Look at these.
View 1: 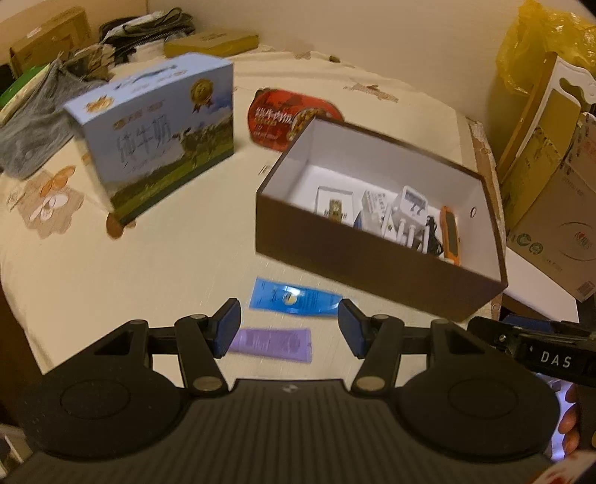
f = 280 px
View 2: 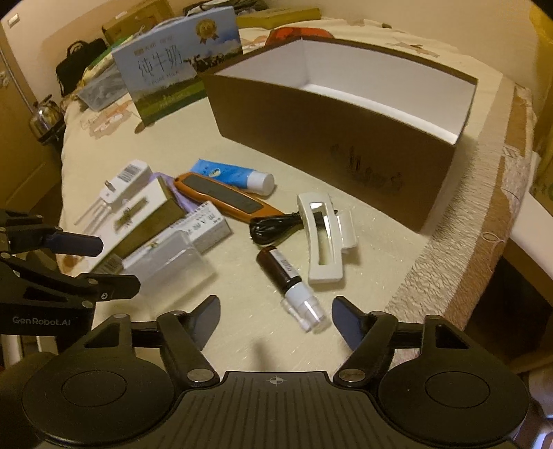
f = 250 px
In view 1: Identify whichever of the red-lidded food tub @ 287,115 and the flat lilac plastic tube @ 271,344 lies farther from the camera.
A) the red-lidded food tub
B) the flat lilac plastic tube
A
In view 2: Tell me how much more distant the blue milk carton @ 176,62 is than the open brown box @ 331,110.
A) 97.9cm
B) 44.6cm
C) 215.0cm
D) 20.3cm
D
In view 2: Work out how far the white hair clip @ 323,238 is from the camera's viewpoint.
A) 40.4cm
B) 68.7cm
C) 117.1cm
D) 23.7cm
D
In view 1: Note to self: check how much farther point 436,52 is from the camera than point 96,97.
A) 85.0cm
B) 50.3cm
B
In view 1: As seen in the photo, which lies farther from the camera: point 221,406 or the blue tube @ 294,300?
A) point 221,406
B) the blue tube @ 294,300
B
